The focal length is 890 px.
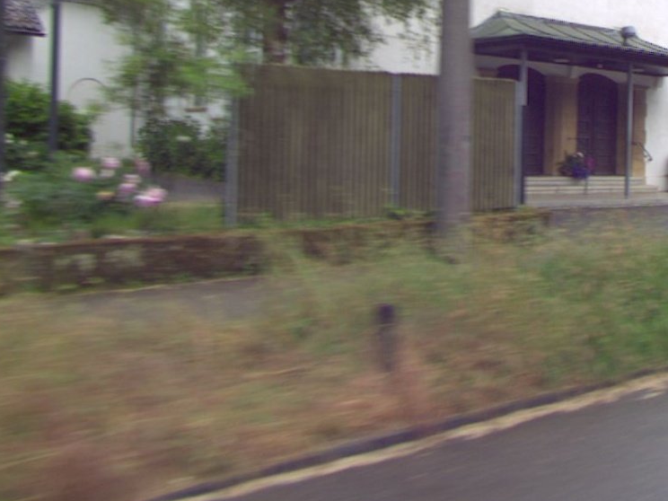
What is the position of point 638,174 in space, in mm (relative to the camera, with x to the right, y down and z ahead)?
(7286, -1690, 20572)

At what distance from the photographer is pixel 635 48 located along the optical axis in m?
17.5

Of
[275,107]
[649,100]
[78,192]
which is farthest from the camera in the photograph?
[649,100]

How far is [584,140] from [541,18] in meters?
3.29

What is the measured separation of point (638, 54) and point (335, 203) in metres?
10.8

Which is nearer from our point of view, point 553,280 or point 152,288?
point 553,280

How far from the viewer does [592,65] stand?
775 inches

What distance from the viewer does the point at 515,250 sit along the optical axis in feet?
22.5

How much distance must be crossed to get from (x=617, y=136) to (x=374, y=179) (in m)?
12.7

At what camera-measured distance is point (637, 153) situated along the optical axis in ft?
68.6

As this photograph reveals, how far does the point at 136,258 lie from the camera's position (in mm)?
8391

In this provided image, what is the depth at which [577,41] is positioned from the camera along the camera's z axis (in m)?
16.7

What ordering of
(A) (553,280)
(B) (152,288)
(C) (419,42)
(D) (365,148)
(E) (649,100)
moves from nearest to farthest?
(A) (553,280)
(B) (152,288)
(D) (365,148)
(C) (419,42)
(E) (649,100)

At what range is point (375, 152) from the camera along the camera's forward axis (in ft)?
33.1

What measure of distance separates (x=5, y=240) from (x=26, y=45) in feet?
47.1

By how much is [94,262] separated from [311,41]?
3.96m

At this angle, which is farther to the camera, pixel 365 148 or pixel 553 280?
pixel 365 148

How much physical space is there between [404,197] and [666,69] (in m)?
13.2

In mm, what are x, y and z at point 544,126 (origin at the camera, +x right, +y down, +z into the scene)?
(4766, -2686, 19653)

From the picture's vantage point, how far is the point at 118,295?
7.96 metres

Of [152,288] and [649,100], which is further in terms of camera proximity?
[649,100]

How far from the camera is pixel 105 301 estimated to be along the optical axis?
7683 millimetres

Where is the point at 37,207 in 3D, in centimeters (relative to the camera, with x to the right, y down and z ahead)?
(-284, -43, 924)
